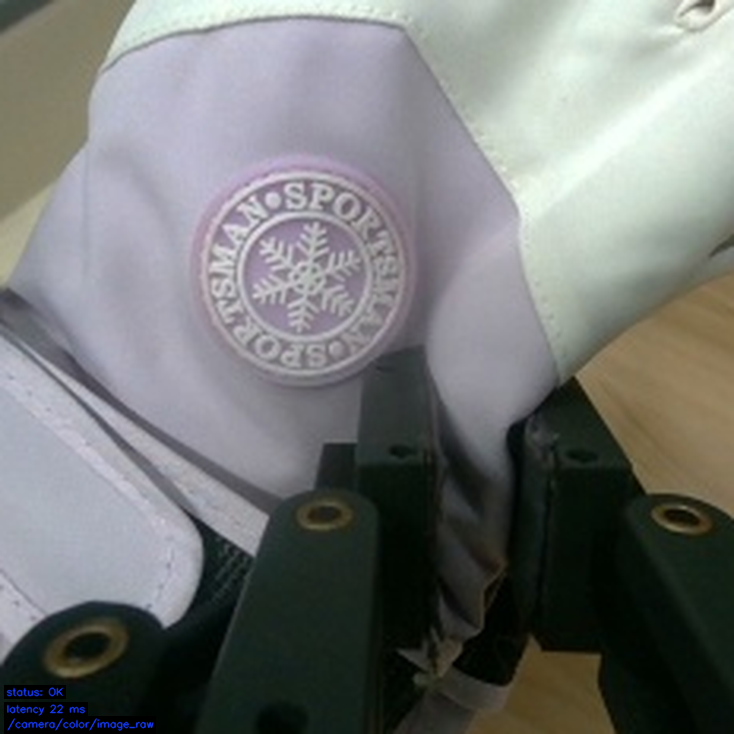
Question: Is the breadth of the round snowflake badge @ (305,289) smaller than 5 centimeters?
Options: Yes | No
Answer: Yes

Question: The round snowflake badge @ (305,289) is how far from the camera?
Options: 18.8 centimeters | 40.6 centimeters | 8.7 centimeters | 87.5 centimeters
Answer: 8.7 centimeters

